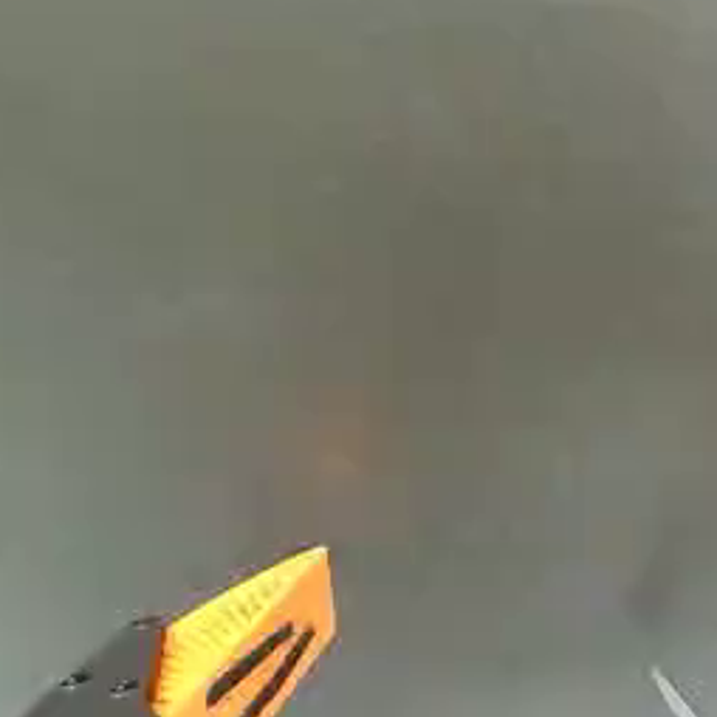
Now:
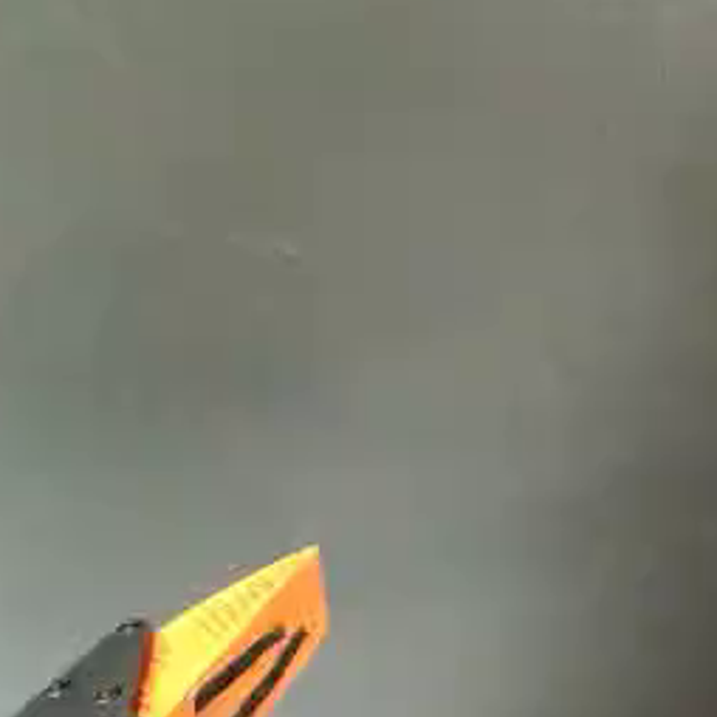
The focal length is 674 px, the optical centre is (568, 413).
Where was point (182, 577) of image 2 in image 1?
hidden
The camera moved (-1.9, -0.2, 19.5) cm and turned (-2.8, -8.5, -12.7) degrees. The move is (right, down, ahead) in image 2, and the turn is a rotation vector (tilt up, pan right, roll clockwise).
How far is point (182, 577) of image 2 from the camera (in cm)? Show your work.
In image 1: hidden, so can't triangulate
Estimated depth ≈ 29.6 cm
